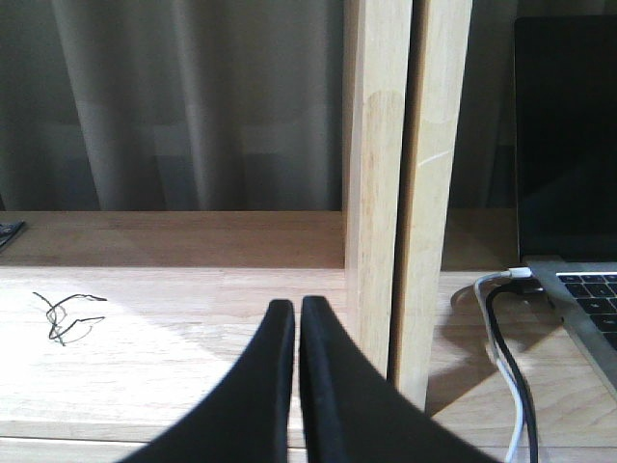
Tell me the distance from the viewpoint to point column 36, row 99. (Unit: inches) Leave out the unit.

24.4

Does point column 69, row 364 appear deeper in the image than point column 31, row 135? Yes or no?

No.

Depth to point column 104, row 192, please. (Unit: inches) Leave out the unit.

25.0

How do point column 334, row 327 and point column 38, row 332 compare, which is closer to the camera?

point column 334, row 327

